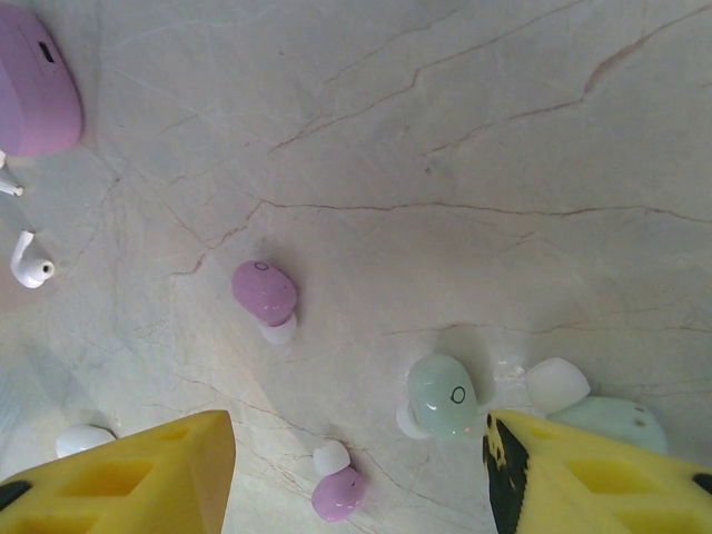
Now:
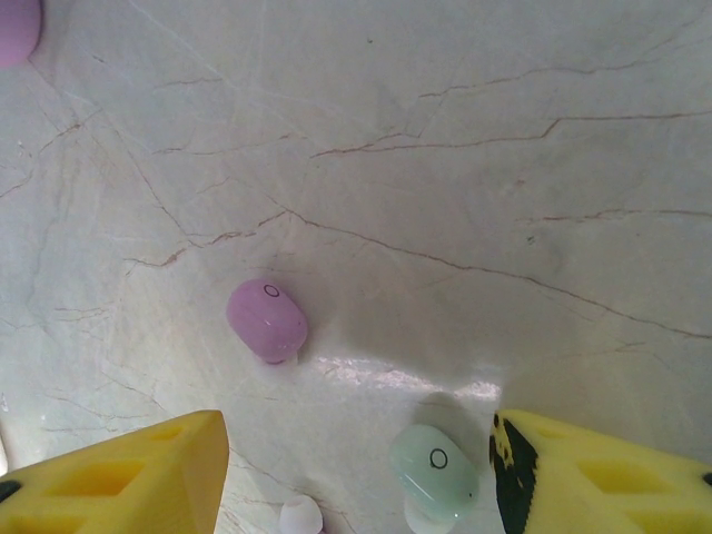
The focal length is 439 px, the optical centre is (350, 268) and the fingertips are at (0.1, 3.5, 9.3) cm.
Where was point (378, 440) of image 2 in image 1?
[372, 375]
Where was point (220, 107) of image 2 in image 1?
[201, 135]
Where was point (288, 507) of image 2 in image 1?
[317, 450]
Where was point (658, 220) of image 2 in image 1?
[510, 126]
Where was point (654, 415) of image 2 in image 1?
[562, 293]
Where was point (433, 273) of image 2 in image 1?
[370, 219]
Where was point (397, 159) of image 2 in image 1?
[322, 137]
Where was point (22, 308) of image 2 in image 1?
[113, 336]
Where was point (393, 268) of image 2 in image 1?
[342, 224]
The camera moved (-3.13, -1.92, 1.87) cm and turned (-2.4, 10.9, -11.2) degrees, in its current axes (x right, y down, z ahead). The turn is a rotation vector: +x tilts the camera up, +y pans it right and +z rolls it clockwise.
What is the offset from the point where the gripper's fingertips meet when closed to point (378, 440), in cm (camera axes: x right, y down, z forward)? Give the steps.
Match in image 1: (372, 375)
Lens distortion: small
Without the rotation = (372, 375) rotated by (2.4, -10.9, 11.2) degrees = (269, 351)
Parallax in x = 269 - 378 = -109 px
Pixels from centre = 269 - 350 = -81 px
Depth = (focal length · move right - pixels from centre · move ahead) / parallax = (439 · (-3.13) - (-81) · 1.87) / (-109) = (-1374.07 - (-151.47)) / (-109) = -1222.6 / (-109) = 11.2 cm
Right of the camera = (x - centre x) · depth / focal length = (378 - 350) · 11.2 / 439 = 0.7 cm
Down from the camera = (y - centre y) · depth / focal length = (440 - 268) · 11.2 / 439 = 4.4 cm
From the fingertips = (right, down, depth) - fingertips = (0.7, 4.4, 11.2) - (0.1, 3.5, 9.3) = (0.6, 0.9, 1.9) cm
Would the fingertips close on that exact spot? maybe
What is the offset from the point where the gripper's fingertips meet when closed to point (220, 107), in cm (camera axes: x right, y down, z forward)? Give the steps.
Match in image 1: (201, 135)
Lens distortion: small
Without the rotation = (201, 135) rotated by (2.4, -10.9, 11.2) degrees = (132, 65)
Parallax in x = 132 - 220 = -88 px
Pixels from centre = 132 - 350 = -218 px
Depth = (focal length · move right - pixels from centre · move ahead) / parallax = (439 · (-3.13) - (-218) · 1.87) / (-88) = (-1374.07 - (-407.66)) / (-88) = -966.41 / (-88) = 11.0 cm
Right of the camera = (x - centre x) · depth / focal length = (220 - 350) · 11.0 / 439 = -3.3 cm
Down from the camera = (y - centre y) · depth / focal length = (107 - 268) · 11.0 / 439 = -4.0 cm
From the fingertips = (right, down, depth) - fingertips = (-3.3, -4.0, 11.0) - (0.1, 3.5, 9.3) = (-3.4, -7.5, 1.7) cm
Would the fingertips close on that exact spot? no
